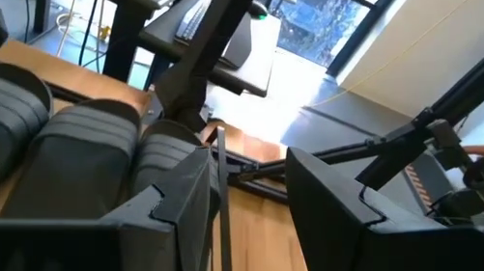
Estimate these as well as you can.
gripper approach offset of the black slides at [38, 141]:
0.166 metres
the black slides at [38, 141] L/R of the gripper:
left
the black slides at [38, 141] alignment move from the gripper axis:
0.182 metres left / 0.074 metres down
